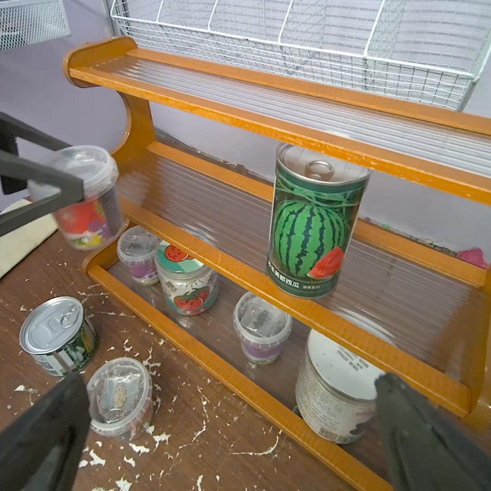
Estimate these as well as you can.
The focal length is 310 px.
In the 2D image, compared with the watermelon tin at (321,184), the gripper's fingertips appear lower.
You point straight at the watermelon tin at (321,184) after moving 0.06 m to the right and 0.01 m up.
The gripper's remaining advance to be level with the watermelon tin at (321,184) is 0.14 m.
